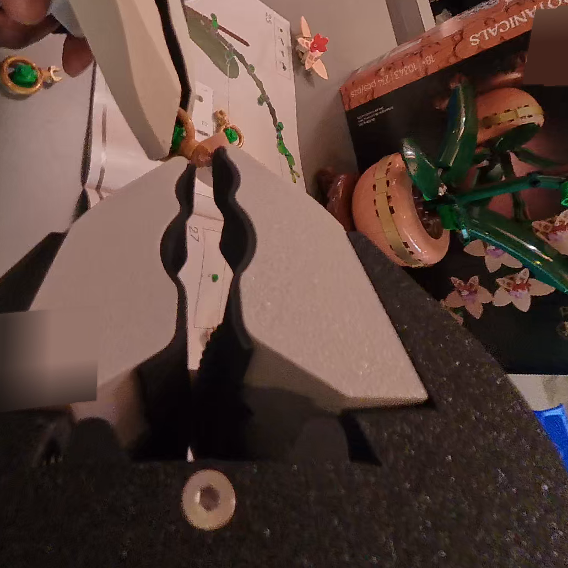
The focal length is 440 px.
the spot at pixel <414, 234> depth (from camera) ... 306 millimeters
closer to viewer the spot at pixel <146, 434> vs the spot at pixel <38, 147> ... the spot at pixel <38, 147>
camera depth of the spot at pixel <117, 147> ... 208 millimeters
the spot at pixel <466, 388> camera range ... 75 millimeters
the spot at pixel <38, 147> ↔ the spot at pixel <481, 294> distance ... 326 millimeters
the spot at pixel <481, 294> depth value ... 371 millimeters
